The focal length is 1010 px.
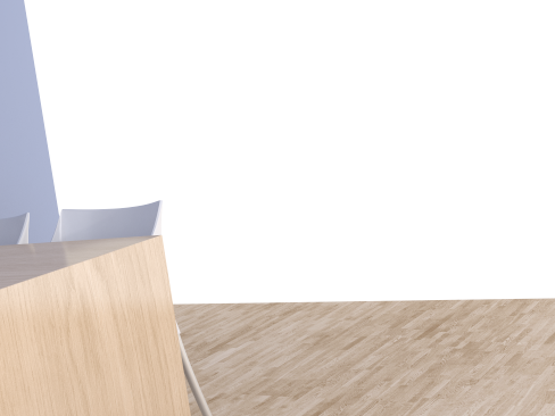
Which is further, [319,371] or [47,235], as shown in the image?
[47,235]

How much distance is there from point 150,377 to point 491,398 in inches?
45.6

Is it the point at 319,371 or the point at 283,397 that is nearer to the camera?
the point at 283,397

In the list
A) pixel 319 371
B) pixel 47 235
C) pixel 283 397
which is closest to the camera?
pixel 283 397

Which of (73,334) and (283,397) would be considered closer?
(73,334)

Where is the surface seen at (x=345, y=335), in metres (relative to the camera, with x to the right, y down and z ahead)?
(0.28, 0.54, 4.40)

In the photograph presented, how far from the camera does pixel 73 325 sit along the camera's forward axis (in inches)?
102

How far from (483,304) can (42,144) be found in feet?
8.89

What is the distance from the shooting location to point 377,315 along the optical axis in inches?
184

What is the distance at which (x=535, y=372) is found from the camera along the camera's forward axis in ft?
11.7

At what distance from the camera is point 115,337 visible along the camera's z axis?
8.97ft

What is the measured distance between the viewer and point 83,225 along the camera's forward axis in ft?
11.2

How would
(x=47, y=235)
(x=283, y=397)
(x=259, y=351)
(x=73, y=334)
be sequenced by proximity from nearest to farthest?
(x=73, y=334) < (x=283, y=397) < (x=259, y=351) < (x=47, y=235)

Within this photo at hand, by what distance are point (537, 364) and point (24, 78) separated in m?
3.41

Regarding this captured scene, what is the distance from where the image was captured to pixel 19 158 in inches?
223

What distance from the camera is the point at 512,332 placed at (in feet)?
13.4

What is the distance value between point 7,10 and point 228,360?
2619 mm

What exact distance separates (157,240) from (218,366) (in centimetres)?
138

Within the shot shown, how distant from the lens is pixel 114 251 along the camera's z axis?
2.75 meters

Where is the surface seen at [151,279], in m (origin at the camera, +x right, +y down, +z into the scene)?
(-0.36, 0.20, 2.89)

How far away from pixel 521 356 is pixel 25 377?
1.99 meters

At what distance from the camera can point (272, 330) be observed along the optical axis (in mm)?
4678

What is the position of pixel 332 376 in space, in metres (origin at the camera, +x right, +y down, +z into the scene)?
(0.20, 0.62, 3.83)
